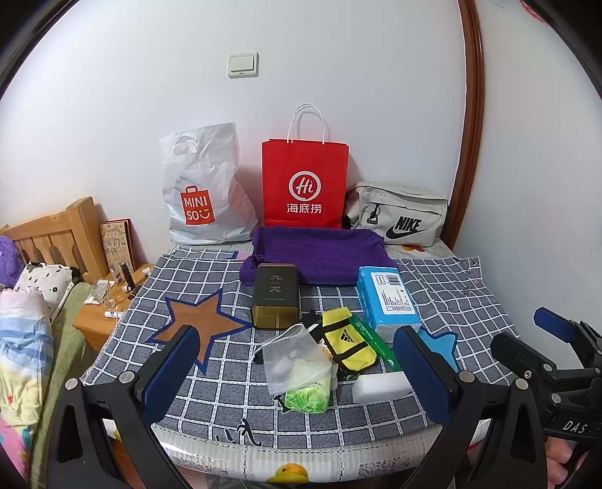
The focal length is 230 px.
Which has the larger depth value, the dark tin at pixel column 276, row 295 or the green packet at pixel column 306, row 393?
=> The dark tin.
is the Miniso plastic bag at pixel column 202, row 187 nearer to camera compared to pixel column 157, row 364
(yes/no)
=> No.
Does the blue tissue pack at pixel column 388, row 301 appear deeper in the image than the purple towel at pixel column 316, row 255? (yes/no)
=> No.
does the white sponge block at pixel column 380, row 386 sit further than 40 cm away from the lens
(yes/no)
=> No.
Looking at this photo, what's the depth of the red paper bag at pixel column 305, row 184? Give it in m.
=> 0.594 m.
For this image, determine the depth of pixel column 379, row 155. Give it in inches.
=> 26.2 in.
